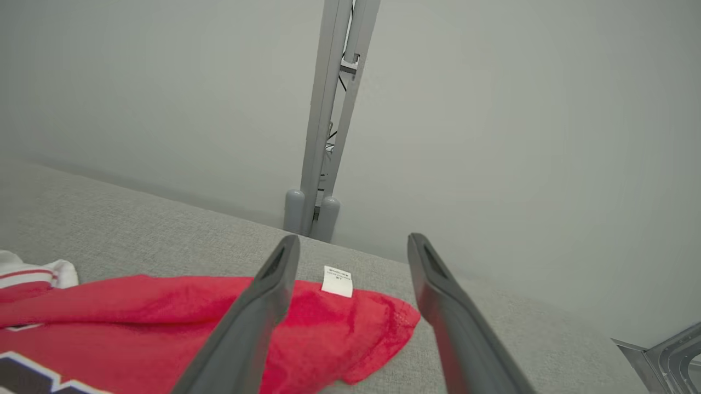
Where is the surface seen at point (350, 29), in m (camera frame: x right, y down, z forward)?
(0.000, -0.273, 0.385)

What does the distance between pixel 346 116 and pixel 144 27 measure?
1.182 feet

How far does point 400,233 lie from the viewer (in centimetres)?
60.9

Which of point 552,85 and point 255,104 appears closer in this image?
point 552,85

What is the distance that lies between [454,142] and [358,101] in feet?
0.576

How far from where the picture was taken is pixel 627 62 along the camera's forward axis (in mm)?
343

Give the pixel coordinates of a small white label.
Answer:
(337, 280)

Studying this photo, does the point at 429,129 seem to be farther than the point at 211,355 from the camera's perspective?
Yes

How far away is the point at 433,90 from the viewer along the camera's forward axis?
41.7 cm

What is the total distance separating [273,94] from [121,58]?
0.288 meters

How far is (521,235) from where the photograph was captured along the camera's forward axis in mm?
544

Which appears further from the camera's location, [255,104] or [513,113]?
[255,104]

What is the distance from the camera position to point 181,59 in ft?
1.473

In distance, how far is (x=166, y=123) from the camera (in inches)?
20.73

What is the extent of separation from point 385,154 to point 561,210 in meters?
0.343

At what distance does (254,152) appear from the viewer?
0.535m

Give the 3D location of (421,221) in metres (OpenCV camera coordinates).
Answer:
(0.152, 0.006, 0.576)

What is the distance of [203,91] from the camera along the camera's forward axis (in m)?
0.476
